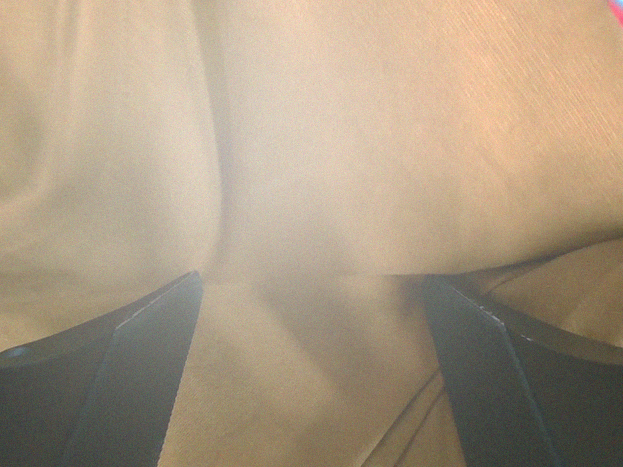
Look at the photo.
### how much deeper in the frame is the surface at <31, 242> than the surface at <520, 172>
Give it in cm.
2.6cm

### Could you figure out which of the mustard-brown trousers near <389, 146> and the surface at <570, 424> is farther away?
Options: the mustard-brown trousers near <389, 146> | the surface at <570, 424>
the mustard-brown trousers near <389, 146>

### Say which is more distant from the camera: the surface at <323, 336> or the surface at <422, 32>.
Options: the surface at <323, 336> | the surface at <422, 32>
the surface at <323, 336>

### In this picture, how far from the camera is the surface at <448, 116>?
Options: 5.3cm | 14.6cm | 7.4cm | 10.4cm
10.4cm

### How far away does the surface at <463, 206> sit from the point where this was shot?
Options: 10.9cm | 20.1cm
10.9cm

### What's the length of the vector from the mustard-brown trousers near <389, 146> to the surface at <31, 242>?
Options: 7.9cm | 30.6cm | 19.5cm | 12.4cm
12.4cm

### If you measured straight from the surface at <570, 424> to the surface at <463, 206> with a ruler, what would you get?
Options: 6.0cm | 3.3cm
6.0cm

